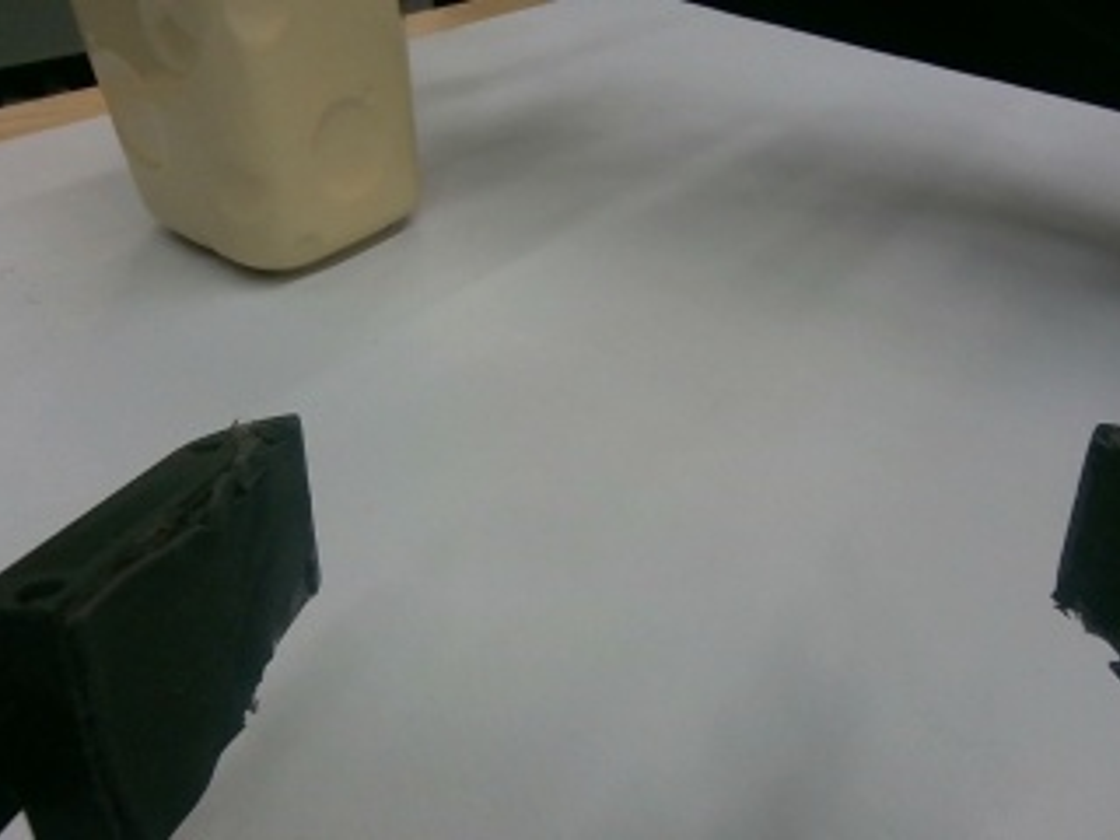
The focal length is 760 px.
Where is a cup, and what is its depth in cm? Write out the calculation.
Position in the image: (271, 120)
Edge pixels: (117, 136), (414, 136)
Apparent size = 414 - 117 = 297 px
Real size ≈ 10.0 cm
Depth = focal length * real size / apparent size = 760 * 10.0 / 297 = 25.6 cm
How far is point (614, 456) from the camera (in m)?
0.219
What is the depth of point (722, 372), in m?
0.254
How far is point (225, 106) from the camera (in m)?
0.229
